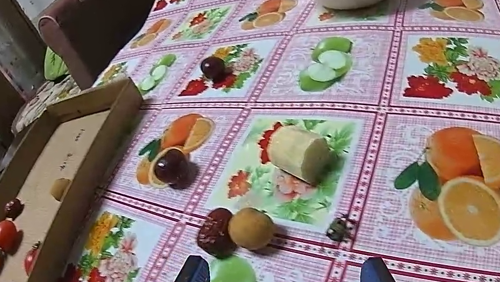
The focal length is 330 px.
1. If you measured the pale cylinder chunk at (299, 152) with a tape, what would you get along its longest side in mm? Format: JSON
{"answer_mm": 43}
